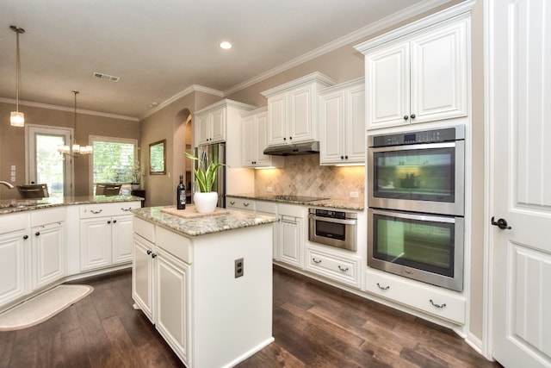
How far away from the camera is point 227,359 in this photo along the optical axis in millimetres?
1646

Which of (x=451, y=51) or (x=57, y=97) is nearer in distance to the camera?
(x=451, y=51)

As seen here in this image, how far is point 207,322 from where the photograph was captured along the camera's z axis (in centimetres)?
152

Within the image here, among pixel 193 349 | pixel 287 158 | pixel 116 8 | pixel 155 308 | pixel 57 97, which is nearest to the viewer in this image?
pixel 193 349

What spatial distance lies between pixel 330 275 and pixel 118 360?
77.2 inches

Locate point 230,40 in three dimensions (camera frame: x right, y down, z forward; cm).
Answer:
(-58, -182, 333)

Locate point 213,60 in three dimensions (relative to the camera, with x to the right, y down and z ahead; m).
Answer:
(-0.93, -1.84, 3.91)

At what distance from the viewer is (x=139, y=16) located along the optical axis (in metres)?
2.82

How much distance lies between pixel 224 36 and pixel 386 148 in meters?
2.39

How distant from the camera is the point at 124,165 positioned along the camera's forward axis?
7.29 metres

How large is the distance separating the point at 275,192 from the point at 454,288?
8.87ft

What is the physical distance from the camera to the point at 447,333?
200 cm

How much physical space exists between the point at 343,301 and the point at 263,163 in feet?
7.29

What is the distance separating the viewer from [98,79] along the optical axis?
462 centimetres

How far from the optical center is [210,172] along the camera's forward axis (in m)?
2.10

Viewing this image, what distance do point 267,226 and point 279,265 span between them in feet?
5.95

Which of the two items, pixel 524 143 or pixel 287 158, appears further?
pixel 287 158

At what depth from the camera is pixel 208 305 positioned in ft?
5.01

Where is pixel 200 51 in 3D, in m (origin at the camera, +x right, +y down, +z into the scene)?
(-1.04, -1.83, 3.61)

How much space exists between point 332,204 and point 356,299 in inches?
37.8

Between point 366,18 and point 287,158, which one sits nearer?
point 366,18

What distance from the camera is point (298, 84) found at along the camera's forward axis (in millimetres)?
3342

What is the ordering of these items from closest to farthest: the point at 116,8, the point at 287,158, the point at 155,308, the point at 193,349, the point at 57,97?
the point at 193,349 → the point at 155,308 → the point at 116,8 → the point at 287,158 → the point at 57,97
